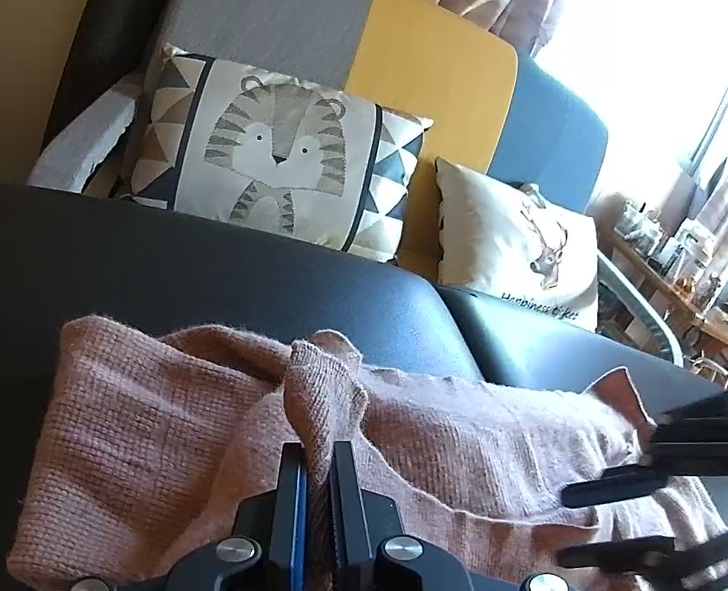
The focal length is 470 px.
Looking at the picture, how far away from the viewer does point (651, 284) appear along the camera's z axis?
4.530ft

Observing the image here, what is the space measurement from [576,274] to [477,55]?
1.806 feet

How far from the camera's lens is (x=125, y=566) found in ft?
0.465

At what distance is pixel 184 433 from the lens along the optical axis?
0.196m

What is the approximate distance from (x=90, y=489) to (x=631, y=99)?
1706mm

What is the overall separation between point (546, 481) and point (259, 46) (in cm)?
85.6

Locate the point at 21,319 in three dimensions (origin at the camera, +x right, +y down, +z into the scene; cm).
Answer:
(-21.7, 1.1, 24.1)

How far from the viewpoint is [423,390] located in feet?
0.916

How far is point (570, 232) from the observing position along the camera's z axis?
41.57 inches

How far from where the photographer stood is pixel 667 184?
1.568 meters

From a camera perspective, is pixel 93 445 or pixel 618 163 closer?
pixel 93 445

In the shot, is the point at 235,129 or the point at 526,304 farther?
the point at 526,304

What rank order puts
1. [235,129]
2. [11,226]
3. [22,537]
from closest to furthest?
[22,537] < [11,226] < [235,129]

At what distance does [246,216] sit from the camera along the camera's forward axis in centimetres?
77.7

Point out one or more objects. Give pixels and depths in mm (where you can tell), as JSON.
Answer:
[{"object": "cluttered side table", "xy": [676, 293], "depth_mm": 1285}, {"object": "sofa", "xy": [440, 55], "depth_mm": 907}, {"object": "deer cushion", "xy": [524, 246], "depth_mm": 958}, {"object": "bright window", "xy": [694, 1]}, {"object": "sweater", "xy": [181, 437], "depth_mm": 194}, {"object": "tiger cushion", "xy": [281, 155], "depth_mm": 772}]

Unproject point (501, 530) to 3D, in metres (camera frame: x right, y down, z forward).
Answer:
(0.070, 0.112, 0.201)

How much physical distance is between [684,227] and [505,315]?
150.1 centimetres

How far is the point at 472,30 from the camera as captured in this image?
91.9 centimetres
